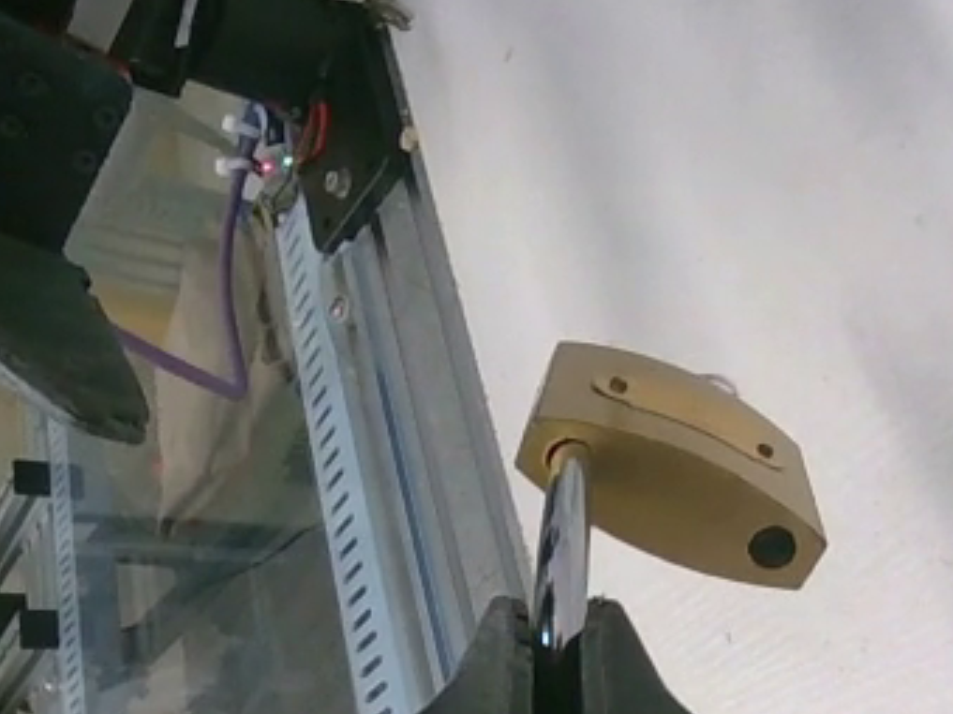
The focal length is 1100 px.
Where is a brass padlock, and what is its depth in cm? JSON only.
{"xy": [695, 479], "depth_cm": 16.2}
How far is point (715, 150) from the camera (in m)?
0.320
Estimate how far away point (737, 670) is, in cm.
29.6
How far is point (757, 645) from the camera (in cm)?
29.2
